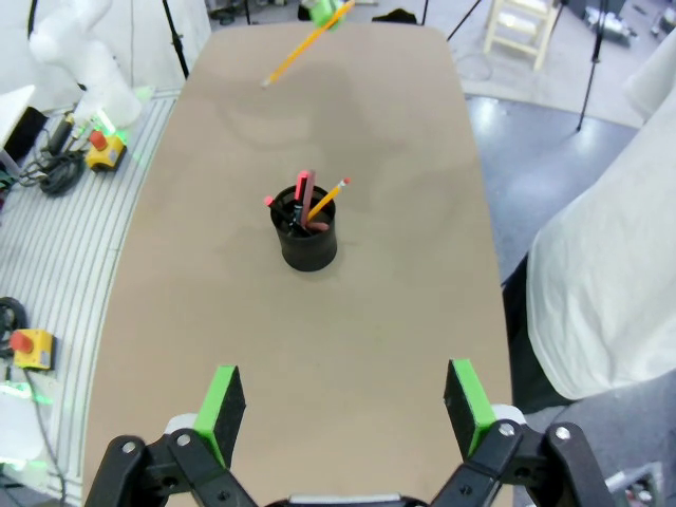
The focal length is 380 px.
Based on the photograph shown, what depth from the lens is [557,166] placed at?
6.059 ft

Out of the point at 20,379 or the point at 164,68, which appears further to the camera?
the point at 164,68

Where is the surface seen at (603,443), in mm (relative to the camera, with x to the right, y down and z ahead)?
(1107, 739, 1208)

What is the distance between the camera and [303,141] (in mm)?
657

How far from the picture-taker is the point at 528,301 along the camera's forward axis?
63.5 centimetres

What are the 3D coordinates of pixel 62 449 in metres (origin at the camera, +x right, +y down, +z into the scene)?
(-0.532, 0.353, 0.540)

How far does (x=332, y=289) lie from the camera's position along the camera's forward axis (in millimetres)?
537

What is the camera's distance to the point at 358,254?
0.560m

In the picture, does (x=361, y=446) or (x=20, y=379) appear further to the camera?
(x=20, y=379)

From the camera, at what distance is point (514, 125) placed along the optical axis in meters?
1.978

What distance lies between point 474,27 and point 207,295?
9.784 feet

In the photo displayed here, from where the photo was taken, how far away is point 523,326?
68.2 cm

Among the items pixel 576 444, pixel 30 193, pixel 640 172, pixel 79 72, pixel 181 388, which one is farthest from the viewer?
pixel 30 193

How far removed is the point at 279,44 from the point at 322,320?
670 mm

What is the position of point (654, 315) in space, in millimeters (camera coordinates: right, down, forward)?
(388, 60, 354)

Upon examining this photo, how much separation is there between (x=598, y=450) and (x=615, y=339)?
4.015 feet

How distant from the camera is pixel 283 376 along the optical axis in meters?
0.486

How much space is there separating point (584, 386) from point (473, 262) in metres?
0.289

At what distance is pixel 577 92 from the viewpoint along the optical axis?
2164 mm

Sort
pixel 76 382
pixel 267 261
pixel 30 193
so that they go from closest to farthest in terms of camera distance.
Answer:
1. pixel 267 261
2. pixel 76 382
3. pixel 30 193

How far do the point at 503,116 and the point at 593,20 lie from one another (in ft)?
7.761

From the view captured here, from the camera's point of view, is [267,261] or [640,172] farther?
[267,261]

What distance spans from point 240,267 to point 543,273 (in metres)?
0.495
